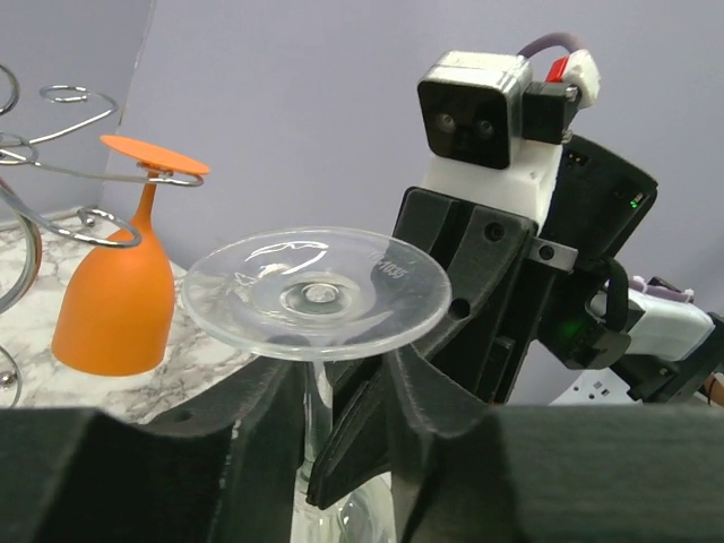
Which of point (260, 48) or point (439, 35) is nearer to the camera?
point (439, 35)

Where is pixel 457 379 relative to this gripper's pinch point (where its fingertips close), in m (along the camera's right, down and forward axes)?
(0.045, 0.024, 0.035)

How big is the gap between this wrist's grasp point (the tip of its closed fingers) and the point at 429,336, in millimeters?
31

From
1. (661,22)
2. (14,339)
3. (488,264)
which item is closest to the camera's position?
(488,264)

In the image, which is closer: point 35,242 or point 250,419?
point 250,419

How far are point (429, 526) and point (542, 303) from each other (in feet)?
0.460

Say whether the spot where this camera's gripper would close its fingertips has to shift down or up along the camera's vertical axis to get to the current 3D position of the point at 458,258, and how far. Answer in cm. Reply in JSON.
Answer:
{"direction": "up", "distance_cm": 2.6}

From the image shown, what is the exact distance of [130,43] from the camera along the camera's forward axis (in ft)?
2.409

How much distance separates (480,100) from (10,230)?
791 mm

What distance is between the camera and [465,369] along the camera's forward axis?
0.182m

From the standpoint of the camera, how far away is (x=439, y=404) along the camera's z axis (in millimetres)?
81

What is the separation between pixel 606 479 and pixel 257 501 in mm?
66

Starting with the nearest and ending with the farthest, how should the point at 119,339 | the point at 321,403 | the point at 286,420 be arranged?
1. the point at 286,420
2. the point at 321,403
3. the point at 119,339

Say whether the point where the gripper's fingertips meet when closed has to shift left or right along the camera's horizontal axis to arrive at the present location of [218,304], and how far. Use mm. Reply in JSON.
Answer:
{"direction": "left", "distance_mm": 28}

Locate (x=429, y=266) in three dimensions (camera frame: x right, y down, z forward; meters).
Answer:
(0.018, -0.003, 0.124)

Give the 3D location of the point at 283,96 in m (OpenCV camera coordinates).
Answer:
(-0.135, -0.296, 0.725)

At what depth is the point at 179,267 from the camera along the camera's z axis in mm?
831

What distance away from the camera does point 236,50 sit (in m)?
0.721

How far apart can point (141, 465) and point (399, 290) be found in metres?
0.081

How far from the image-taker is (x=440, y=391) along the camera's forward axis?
0.088 meters

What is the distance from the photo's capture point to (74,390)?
514mm

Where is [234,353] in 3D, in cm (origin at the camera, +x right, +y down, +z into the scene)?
(-20.9, 12.2, 70.6)

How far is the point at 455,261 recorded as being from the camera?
0.566 ft

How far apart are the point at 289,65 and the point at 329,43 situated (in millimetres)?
76

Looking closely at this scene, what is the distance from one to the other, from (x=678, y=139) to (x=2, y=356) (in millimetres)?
897

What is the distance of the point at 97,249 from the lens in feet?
1.082

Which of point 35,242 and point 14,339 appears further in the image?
point 14,339
